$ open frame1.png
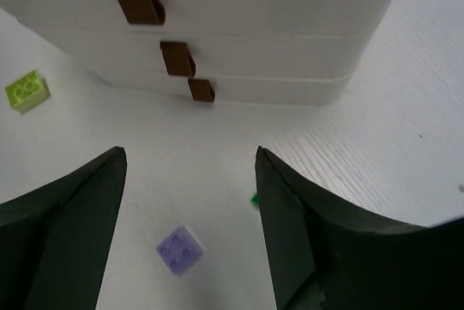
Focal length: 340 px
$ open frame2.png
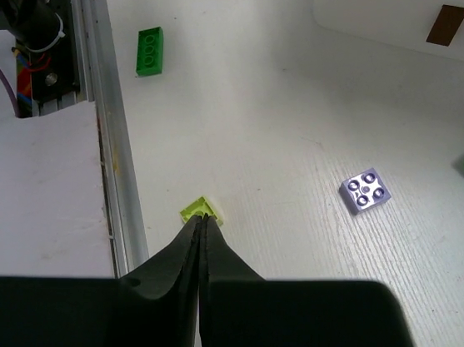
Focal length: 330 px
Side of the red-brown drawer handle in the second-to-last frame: left.
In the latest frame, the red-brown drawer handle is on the right.
